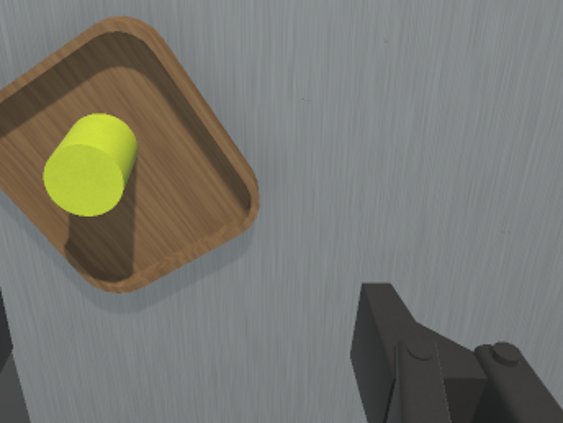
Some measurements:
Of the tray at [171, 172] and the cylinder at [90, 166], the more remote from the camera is the tray.
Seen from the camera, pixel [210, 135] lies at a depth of 22.6 cm.
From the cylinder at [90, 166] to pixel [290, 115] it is 8.5 cm.
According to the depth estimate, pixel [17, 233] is 24.5 cm from the camera.
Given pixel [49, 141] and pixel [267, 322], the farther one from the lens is pixel [267, 322].
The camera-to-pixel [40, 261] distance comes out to 25.3 cm.
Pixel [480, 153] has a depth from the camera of 24.5 cm.
